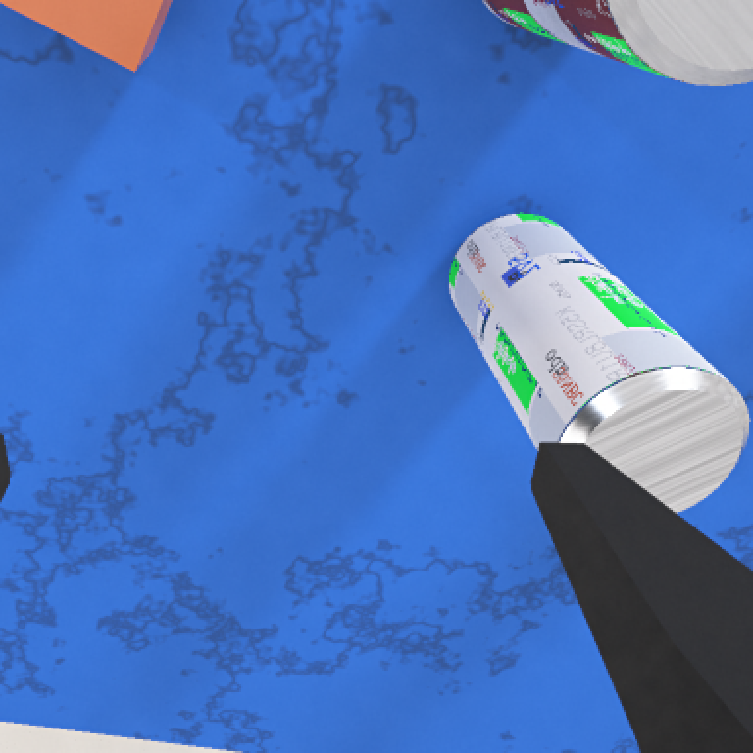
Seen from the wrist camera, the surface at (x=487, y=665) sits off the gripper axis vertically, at thirty centimetres down.
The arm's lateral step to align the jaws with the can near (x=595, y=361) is nine centimetres to the right.
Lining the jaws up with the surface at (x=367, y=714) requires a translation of six centimetres to the right and thirty-four centimetres down.
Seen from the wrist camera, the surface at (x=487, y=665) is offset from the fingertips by thirteen centimetres to the right.
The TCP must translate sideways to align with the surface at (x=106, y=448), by eight centimetres to the left.
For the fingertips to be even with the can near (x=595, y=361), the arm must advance eight centimetres.
